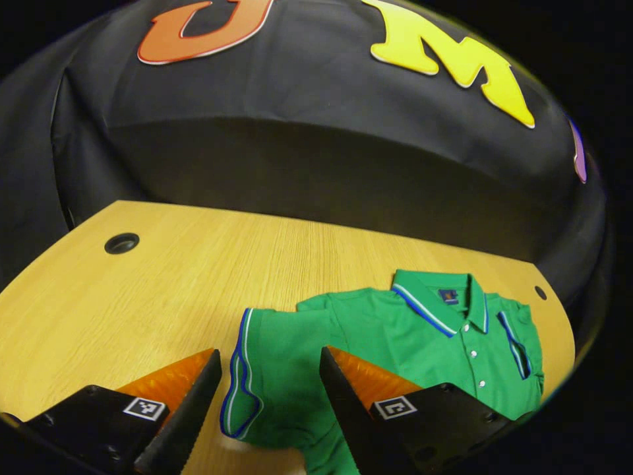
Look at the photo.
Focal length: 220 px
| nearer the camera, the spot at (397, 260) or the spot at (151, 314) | spot at (151, 314) |
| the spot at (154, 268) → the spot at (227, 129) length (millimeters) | 237 |
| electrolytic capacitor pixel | not visible |
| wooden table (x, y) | (132, 296) |
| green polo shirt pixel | (383, 330) |
